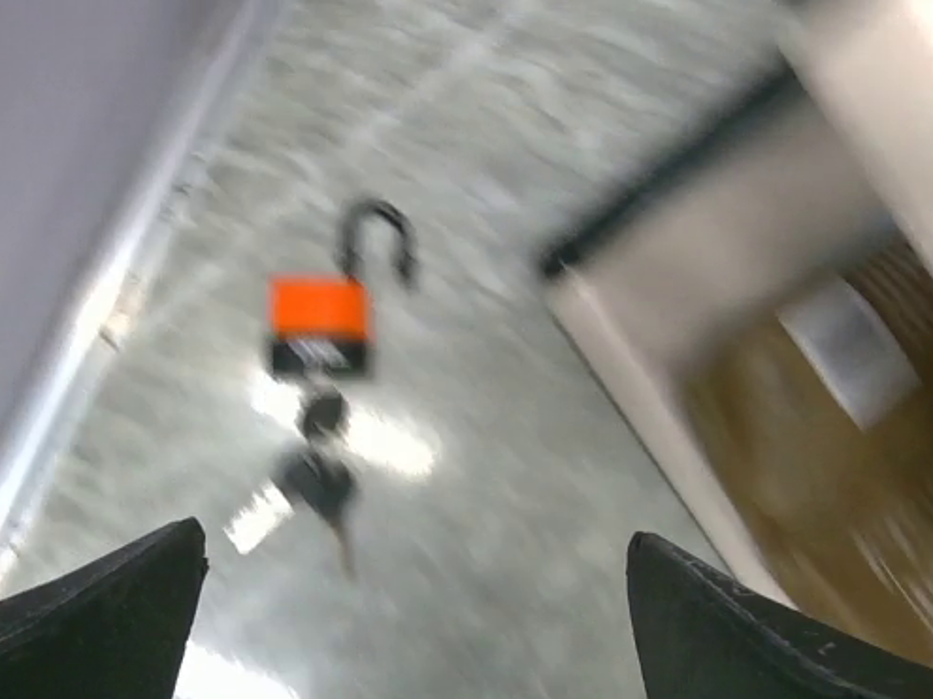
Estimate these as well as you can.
- Picture-wise, is the orange padlock at <317, 326> up or down from the keys at <317, 483>?
- Up
- Hey, the gripper's getting a bit close to the orange padlock at <317, 326> — which way should it scoot sideways to back off?
- Right
- Should the robot shift its gripper right or left to close the space between the gripper and the keys at <317, 483>?
- Left
